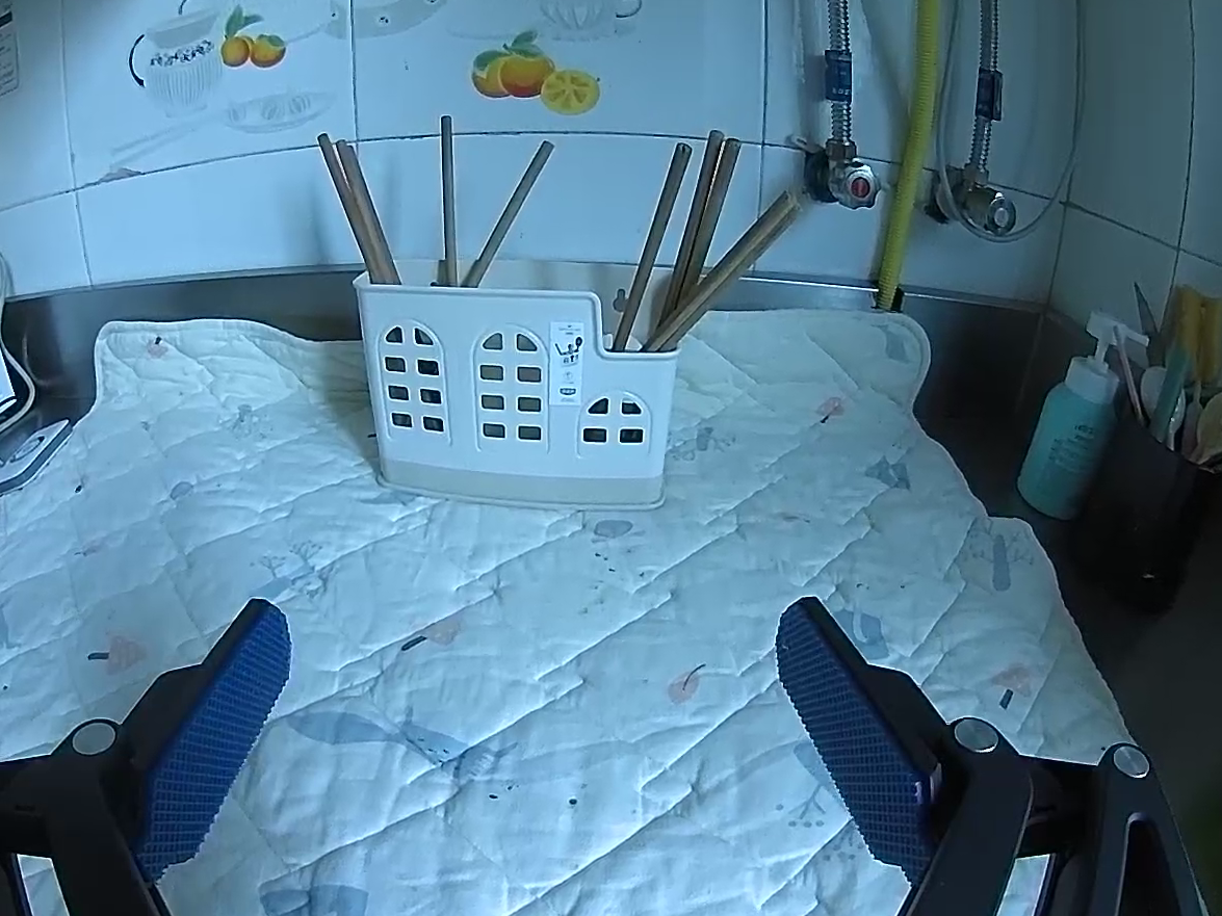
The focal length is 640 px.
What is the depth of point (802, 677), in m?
0.091
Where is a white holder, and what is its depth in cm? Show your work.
Location: (498, 395)
Edge pixels: (369, 384), (670, 407)
Span in pixels = sqrt((670 - 369)**2 + (407 - 384)**2) = 302 px
Physical span ~ 18.6 cm
Depth = focal length * physical span / span in pixels = 640 * 18.6 / 302 = 39.4 cm
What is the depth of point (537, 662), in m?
0.294
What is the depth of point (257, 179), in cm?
49.7
